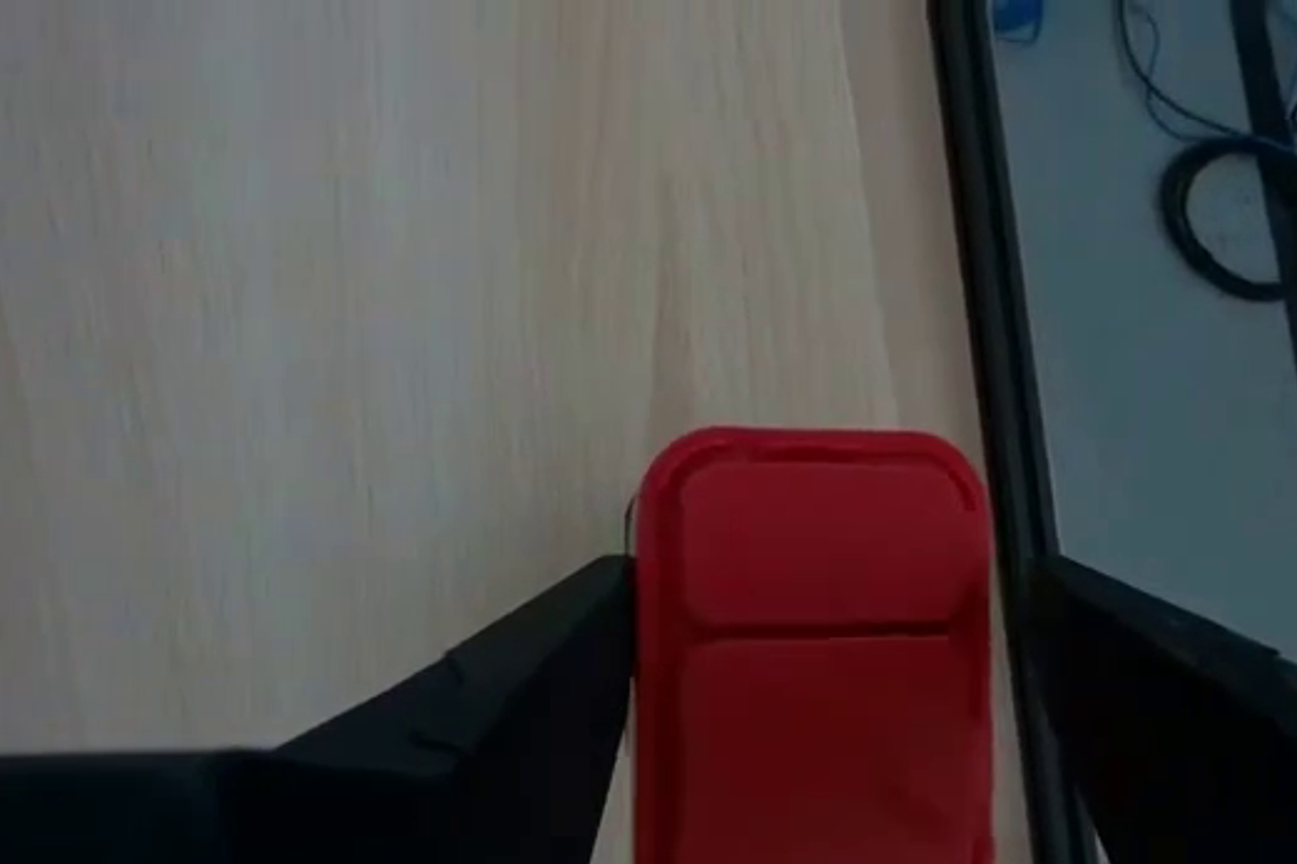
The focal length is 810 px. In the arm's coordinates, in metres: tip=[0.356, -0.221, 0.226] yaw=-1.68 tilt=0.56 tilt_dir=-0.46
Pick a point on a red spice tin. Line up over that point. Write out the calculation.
Red spice tin: at (810, 651)
Spot straight below the gripper: (834, 586)
Error right in the picture ~ -0.004 m
Error up in the picture ~ -0.008 m
Picture right, in the arm's axes = (cos(yaw), sin(yaw)) = (cos(-1.68), sin(-1.68)) = (-0.109, -0.994)
Picture up, in the arm's axes = (-sin(yaw), cos(yaw)) = (0.994, -0.109)
Move = error right * picture right + error up * picture up = -0.004 * (-0.109, -0.994) + (-0.008) * (0.994, -0.109) = (-0.008, 0.005) m
Goal = tip + move = (0.356, -0.221) + (-0.008, 0.005) = (0.348, -0.216) m
Distance to move = sqrt((-0.008)**2 + 0.005**2) = 0.009 m
Lined up before the move (within 0.02 m)? 0.009 < 0.02, so yes
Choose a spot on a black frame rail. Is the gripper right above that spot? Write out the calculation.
Black frame rail: at (1011, 374)
Spot straight below the gripper: (834, 586)
Error right in the picture ~ 0.138 m
Error up in the picture ~ 0.087 m
Picture right, in the arm's axes = (cos(yaw), sin(yaw)) = (cos(-1.68), sin(-1.68)) = (-0.109, -0.994)
Picture up, in the arm's axes = (-sin(yaw), cos(yaw)) = (0.994, -0.109)
Move = error right * picture right + error up * picture up = 0.138 * (-0.109, -0.994) + 0.087 * (0.994, -0.109) = (0.071, -0.147) m
Goal = tip + move = (0.356, -0.221) + (0.071, -0.147) = (0.427, -0.368) m
Distance to move = sqrt(0.071**2 + (-0.147)**2) = 0.163 m
Lined up (within 0.02 m)? 0.163 >= 0.02, so no
